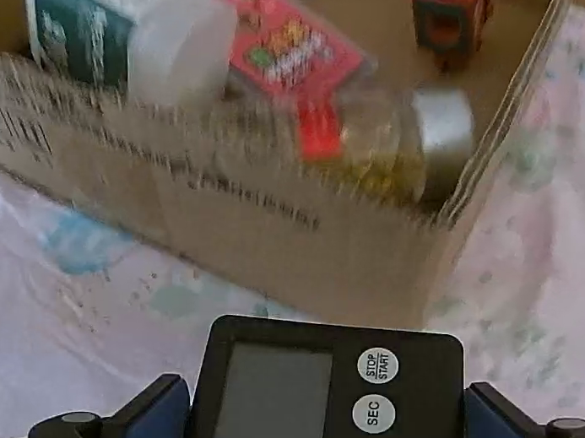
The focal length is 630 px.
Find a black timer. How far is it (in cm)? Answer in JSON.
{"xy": [312, 418], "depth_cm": 12.0}
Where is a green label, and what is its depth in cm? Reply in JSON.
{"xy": [78, 33], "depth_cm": 22.1}
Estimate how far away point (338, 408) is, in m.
0.121
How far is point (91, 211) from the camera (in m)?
0.247
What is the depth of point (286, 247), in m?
0.197
